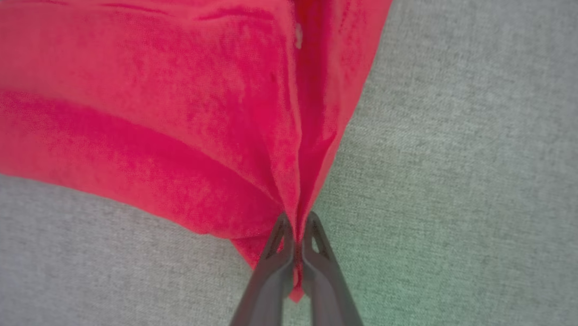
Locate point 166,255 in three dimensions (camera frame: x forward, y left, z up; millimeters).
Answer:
(113, 53, -40)

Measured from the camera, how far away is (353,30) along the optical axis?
0.308 feet

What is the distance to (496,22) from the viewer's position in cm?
11.0

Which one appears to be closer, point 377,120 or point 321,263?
point 321,263

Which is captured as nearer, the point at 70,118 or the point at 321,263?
the point at 321,263

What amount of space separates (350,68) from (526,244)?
104 mm

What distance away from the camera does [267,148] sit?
0.320ft

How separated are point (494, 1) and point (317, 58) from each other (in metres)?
0.087

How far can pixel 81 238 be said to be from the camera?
4.54 inches

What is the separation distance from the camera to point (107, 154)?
0.106 meters

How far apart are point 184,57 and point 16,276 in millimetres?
132

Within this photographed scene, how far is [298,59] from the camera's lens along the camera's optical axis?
0.097 meters

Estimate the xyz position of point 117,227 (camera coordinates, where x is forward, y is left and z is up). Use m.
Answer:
(0.114, 0.075, -0.028)

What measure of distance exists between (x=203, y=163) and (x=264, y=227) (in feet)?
0.114

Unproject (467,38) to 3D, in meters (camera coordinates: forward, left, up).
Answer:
(0.110, -0.076, 0.053)

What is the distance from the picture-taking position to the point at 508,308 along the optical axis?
0.105 meters

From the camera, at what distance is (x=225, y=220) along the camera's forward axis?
0.102 metres

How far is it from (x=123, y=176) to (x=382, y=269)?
11.3cm

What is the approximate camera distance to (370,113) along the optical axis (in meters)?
0.109

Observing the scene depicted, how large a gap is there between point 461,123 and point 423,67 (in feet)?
0.092
